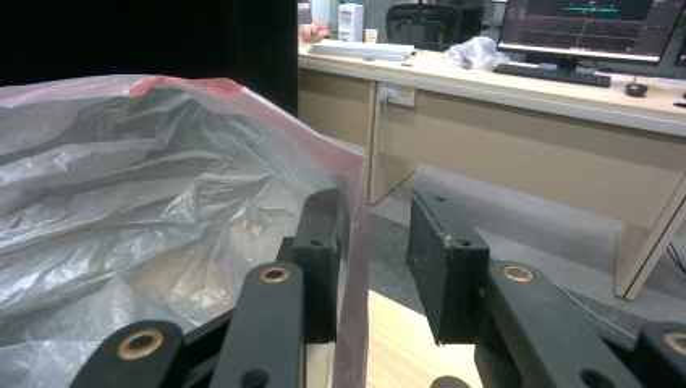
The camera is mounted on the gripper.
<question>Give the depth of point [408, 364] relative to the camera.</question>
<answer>~0.4 m</answer>
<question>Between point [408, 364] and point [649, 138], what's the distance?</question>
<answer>~1.3 m</answer>
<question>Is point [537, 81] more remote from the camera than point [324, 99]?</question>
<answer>No</answer>
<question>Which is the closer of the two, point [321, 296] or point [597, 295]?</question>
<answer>Point [321, 296]</answer>
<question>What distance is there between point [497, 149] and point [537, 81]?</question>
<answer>~0.3 m</answer>
